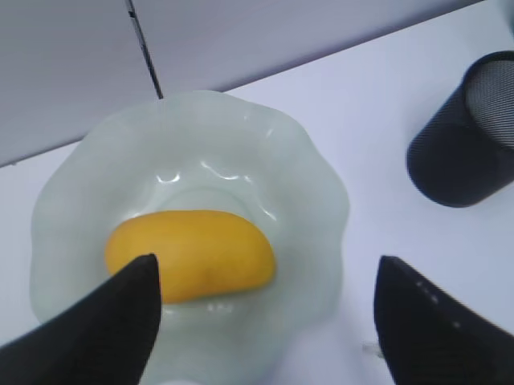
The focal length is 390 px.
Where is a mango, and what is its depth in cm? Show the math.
Pixel: (211, 253)
Edges: (181, 211), (196, 298)
Apparent size = sqrt((196 - 181)^2 + (298 - 211)^2) = 88 px
True size ≈ 6.0 cm
Distance from the camera = focal length * true size / apparent size = 390 * 6.0 / 88 = 26.6 cm
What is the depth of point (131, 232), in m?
0.275
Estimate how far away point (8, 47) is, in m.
0.243
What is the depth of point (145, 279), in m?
0.106
